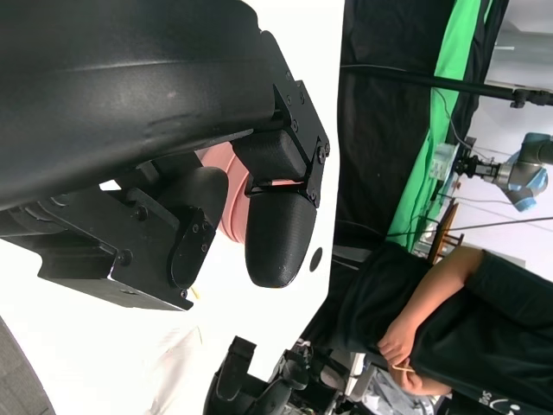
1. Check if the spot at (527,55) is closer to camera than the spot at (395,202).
no
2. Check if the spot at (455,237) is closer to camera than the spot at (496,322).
no
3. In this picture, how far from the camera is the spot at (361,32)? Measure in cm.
85.9 cm
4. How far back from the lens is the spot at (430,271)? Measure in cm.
91.1 cm
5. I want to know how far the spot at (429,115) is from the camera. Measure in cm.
87.0 cm
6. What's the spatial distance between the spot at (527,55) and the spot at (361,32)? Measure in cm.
107.4 cm
